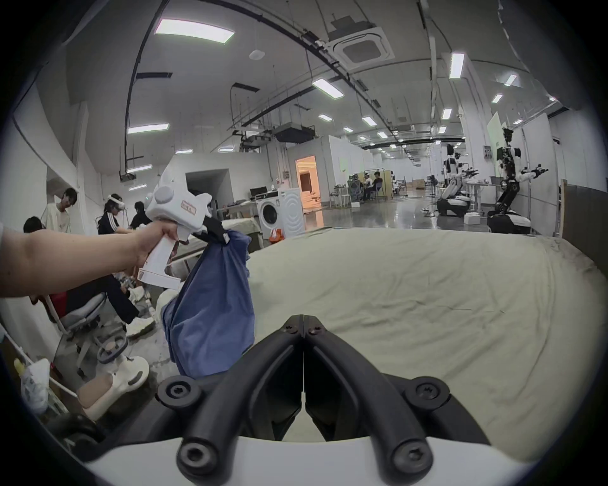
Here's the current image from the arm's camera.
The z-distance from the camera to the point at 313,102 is 691 centimetres.
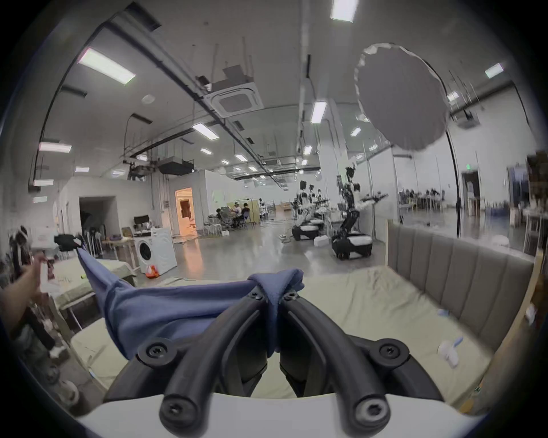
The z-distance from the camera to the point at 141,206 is 628 centimetres.
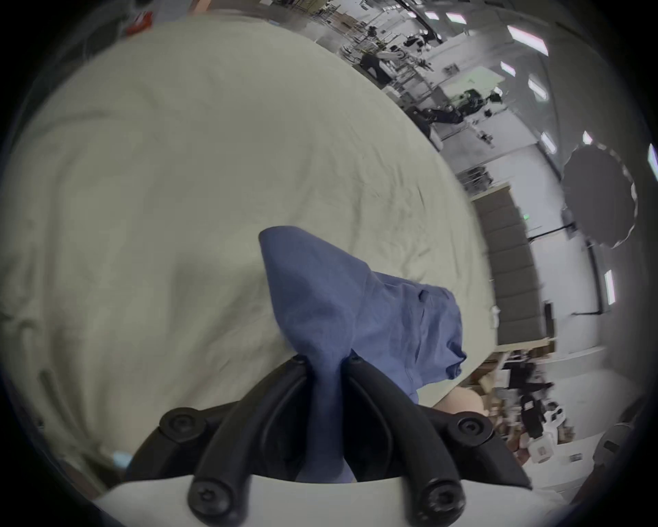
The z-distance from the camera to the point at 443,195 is 60 centimetres.
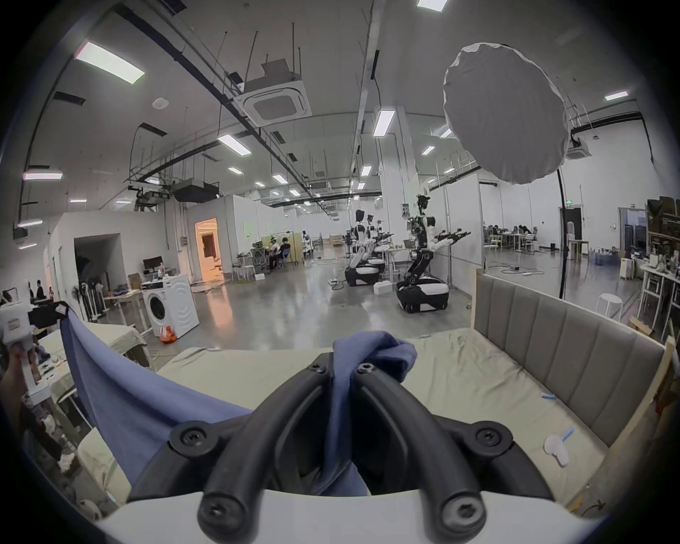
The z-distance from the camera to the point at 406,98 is 465 centimetres.
